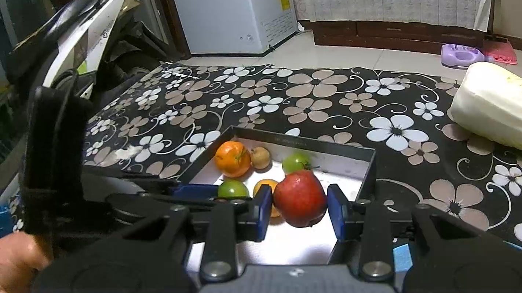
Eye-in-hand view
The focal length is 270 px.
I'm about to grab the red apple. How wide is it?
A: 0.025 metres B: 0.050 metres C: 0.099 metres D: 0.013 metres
A
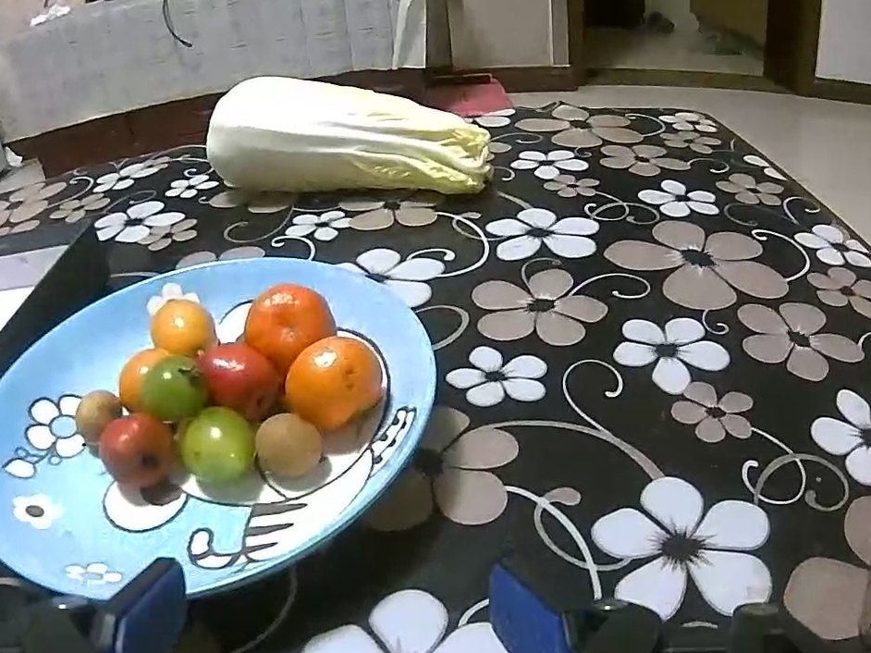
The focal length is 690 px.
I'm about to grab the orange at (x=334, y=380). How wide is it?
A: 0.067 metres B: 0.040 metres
B
